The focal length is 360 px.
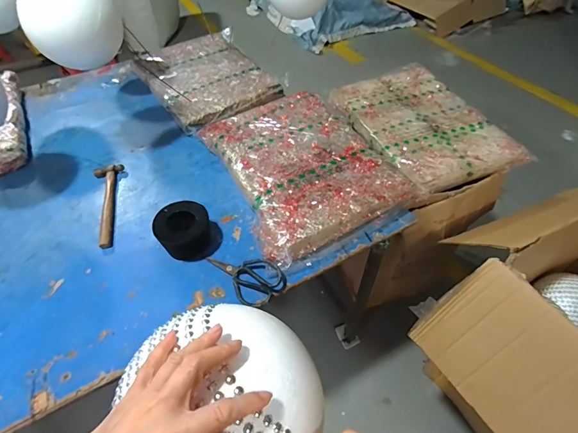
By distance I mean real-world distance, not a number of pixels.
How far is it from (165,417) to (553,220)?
37.49 inches

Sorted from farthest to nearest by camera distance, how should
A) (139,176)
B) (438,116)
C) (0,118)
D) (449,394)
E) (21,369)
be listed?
(449,394)
(438,116)
(139,176)
(0,118)
(21,369)

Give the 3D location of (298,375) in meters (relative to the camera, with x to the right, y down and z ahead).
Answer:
(0.008, 0.138, 0.309)

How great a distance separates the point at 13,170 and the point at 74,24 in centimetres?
51.6

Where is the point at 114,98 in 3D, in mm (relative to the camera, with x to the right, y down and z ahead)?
(-631, -425, 1284)

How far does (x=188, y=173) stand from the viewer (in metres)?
0.993

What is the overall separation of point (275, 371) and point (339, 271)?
1.213 meters

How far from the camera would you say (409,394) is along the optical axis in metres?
1.255

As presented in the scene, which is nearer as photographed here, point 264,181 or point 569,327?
point 569,327

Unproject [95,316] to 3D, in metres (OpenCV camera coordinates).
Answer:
(-0.393, 0.203, 0.724)

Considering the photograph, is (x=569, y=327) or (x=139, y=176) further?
(x=139, y=176)

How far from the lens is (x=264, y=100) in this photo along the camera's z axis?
1.162 metres

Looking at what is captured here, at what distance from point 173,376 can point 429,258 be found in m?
1.260

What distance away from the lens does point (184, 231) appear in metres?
0.756

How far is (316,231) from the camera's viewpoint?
76.0 centimetres

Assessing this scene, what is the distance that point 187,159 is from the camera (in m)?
1.029

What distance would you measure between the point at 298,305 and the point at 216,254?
0.700 m

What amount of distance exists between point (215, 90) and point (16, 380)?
3.045 ft

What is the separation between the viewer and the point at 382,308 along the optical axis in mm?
1395

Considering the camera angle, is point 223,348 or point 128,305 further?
point 128,305

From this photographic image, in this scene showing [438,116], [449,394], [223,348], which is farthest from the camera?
[449,394]

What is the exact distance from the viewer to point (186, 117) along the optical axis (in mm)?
1083

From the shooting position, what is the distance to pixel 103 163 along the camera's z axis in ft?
3.371
